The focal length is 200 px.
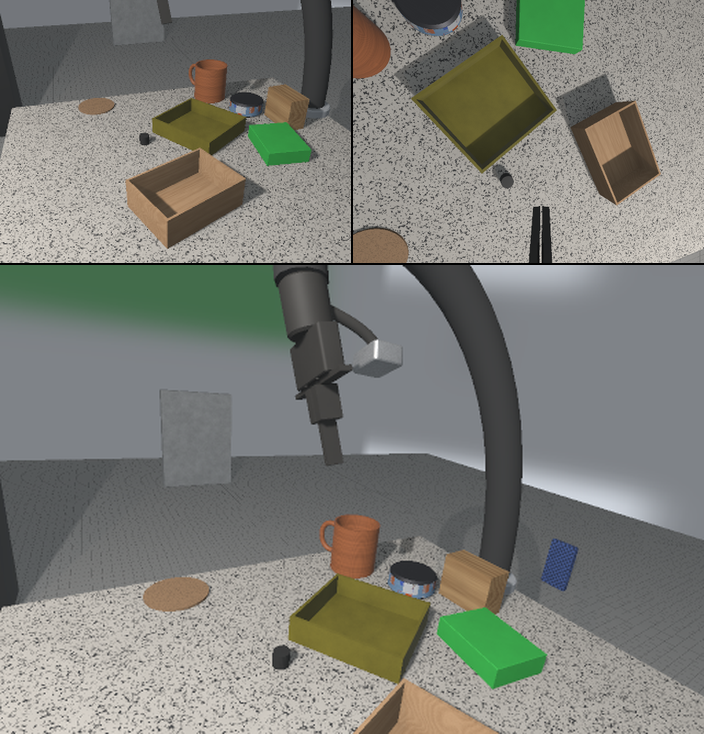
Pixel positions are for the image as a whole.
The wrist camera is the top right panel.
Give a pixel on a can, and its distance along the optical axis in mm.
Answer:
[431,15], 289 mm

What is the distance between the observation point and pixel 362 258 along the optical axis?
323mm

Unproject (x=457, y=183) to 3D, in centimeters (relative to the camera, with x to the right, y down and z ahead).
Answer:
(-11.8, 8.7, 35.0)

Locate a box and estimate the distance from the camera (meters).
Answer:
(550, 25), 0.333 meters

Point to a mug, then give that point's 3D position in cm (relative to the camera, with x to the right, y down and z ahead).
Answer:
(359,46), at (-18.5, -9.3, 24.0)

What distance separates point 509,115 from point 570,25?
18.6 cm

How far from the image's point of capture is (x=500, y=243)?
376 millimetres

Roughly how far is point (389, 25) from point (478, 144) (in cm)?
21.4

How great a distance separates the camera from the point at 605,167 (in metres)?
0.414

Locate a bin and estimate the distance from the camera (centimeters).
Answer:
[617, 150], 41.7 centimeters

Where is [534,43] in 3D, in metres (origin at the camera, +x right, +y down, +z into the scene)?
(0.011, -0.146, 0.335)

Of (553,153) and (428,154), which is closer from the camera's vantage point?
(428,154)

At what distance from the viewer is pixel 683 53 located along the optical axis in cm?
44.3

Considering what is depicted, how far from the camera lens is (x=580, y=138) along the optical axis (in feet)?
1.221

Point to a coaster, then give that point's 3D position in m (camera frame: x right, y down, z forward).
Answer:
(373,247), at (-0.232, 0.175, 0.325)

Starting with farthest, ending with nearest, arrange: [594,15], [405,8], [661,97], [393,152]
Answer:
[661,97], [594,15], [393,152], [405,8]

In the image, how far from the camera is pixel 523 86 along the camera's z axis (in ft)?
1.179

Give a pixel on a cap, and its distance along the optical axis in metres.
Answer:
(506,180), 0.349 metres

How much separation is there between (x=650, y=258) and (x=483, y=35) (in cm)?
61.1

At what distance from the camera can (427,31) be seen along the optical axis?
0.305 m

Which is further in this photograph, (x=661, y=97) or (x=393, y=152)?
(x=661, y=97)

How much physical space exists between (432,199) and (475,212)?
0.072m

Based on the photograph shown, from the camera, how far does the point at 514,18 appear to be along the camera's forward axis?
34.9 cm
